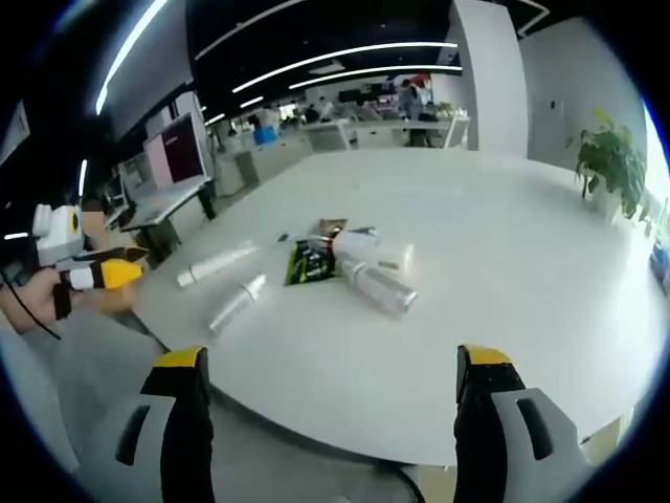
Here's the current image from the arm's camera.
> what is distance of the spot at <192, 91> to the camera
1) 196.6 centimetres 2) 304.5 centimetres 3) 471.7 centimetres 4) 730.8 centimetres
2) 304.5 centimetres
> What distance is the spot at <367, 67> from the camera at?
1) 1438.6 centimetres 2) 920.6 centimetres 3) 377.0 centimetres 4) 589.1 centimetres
3) 377.0 centimetres
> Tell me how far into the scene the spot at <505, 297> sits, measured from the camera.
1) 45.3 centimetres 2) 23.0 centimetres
2) 23.0 centimetres
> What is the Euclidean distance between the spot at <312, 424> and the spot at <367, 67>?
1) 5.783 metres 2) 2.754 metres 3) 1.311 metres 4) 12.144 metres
1) 5.783 metres
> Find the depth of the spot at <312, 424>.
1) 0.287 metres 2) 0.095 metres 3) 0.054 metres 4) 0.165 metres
4) 0.165 metres
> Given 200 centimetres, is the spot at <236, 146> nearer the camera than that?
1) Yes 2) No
2) No
